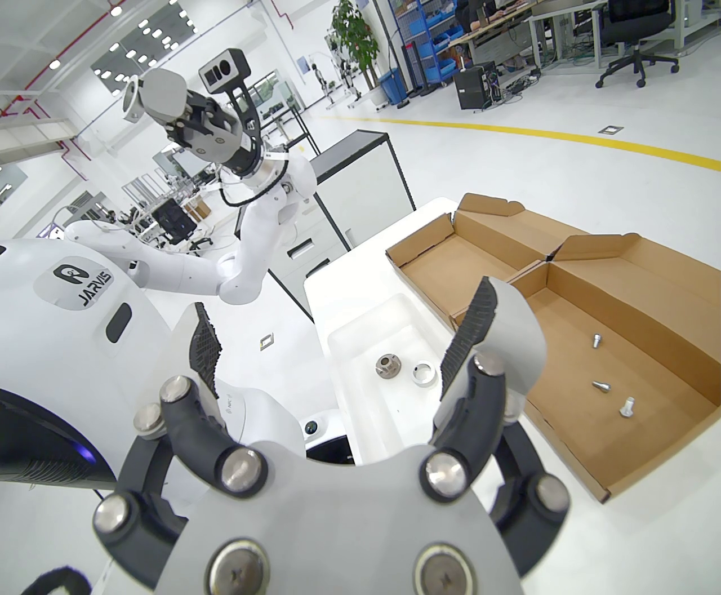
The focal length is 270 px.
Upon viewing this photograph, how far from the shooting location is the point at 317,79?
5108 mm

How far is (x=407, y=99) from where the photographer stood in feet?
15.57

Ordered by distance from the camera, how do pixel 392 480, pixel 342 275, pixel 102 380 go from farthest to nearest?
pixel 342 275 > pixel 102 380 > pixel 392 480

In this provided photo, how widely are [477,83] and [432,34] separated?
5.714 feet

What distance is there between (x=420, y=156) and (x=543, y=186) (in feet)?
5.34

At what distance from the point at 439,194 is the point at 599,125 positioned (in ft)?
4.42

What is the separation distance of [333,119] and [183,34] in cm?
317.0

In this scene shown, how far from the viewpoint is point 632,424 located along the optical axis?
13.03 inches

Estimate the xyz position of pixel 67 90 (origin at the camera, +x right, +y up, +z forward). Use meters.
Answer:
(-5.396, 3.800, 4.723)

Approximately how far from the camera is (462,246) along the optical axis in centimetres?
74.0

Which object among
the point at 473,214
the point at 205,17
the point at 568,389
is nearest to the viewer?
the point at 568,389

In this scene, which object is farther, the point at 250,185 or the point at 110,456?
the point at 250,185

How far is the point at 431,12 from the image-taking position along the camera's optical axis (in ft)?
12.44

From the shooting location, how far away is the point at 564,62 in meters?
3.02

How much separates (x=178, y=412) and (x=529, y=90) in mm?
4348

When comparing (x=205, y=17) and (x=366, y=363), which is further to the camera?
(x=205, y=17)

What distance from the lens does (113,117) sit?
5.03m

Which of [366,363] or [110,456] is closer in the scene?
[110,456]

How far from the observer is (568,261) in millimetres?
503

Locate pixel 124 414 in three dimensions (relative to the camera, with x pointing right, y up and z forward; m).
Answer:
(-0.270, -0.154, 0.317)

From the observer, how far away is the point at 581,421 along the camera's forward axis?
365 mm

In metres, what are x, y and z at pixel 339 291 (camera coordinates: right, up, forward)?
(-0.032, -0.013, 0.892)

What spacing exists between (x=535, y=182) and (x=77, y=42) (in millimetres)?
7506
